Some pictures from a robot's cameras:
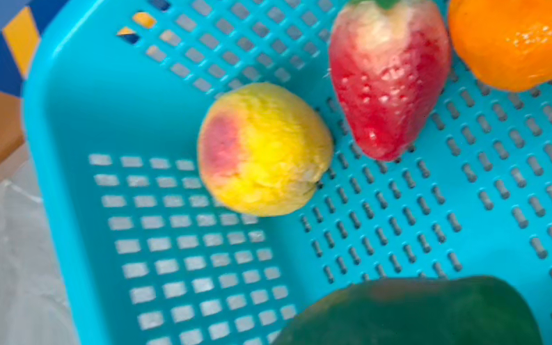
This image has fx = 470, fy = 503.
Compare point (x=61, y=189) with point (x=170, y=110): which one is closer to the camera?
point (x=61, y=189)
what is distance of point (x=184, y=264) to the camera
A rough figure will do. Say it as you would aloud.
twenty-three centimetres
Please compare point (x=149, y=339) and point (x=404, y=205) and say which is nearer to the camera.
point (x=149, y=339)
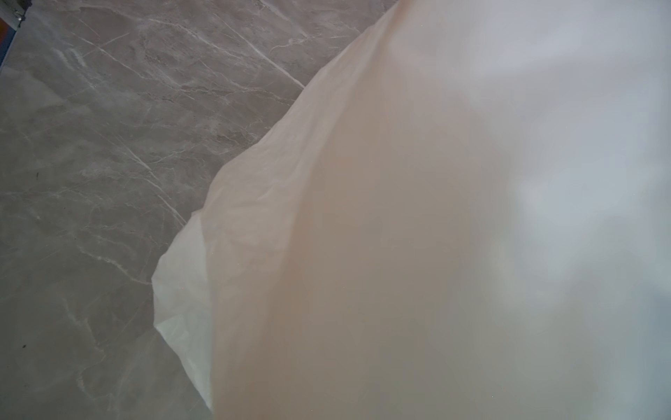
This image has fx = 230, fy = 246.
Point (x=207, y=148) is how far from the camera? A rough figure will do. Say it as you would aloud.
twenty-seven centimetres
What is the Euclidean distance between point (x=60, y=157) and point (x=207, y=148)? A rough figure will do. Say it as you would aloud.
fifteen centimetres
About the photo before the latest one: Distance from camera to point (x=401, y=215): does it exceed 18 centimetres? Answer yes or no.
yes
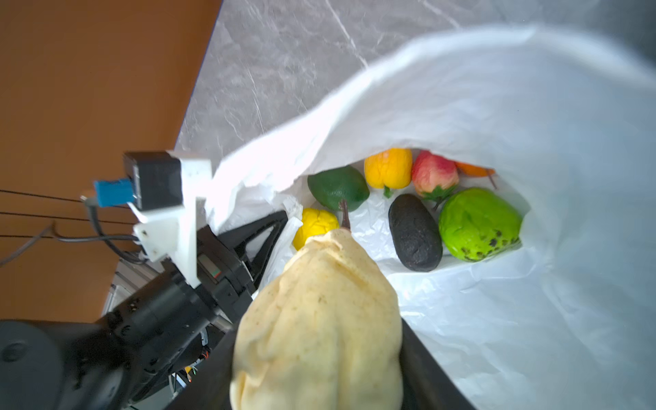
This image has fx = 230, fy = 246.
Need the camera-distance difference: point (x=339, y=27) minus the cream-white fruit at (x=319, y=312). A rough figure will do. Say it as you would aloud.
thirty-four centimetres
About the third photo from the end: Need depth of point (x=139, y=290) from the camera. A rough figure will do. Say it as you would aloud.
twenty-one centimetres
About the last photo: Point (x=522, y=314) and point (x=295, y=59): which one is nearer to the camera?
point (x=522, y=314)
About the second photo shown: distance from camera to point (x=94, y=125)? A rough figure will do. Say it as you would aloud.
twenty-seven centimetres
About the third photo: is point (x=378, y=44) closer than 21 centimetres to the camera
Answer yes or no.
no
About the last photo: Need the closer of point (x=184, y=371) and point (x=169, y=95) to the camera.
point (x=184, y=371)
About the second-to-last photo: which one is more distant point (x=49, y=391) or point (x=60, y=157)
point (x=60, y=157)
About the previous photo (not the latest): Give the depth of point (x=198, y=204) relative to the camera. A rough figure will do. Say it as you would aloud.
twenty-five centimetres
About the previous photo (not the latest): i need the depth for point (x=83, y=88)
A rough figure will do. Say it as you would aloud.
twenty-nine centimetres
